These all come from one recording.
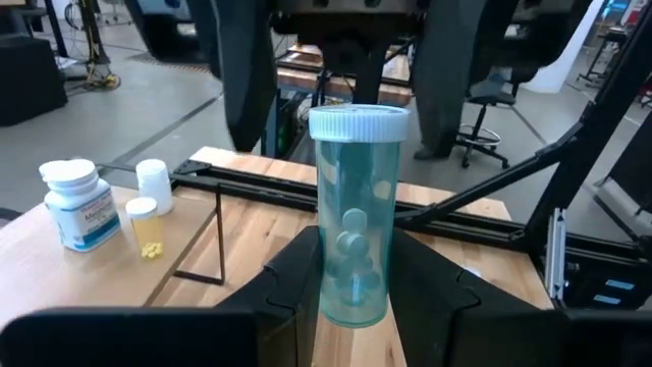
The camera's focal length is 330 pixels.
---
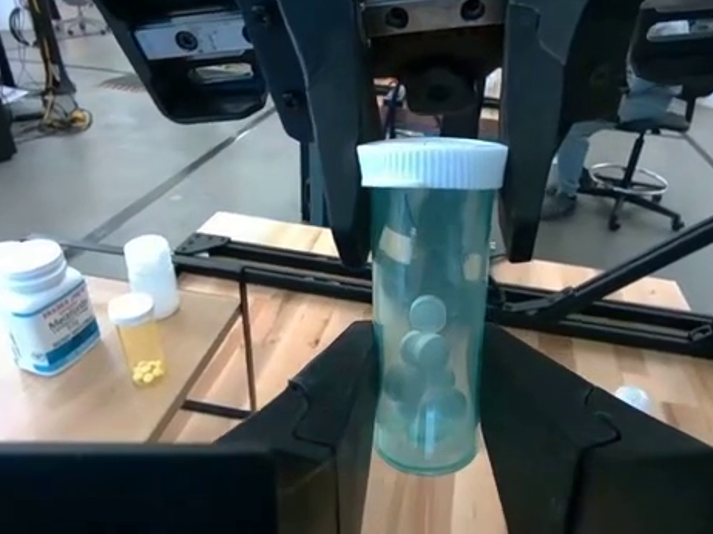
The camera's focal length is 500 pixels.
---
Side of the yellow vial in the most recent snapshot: left.
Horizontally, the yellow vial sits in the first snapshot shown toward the left.
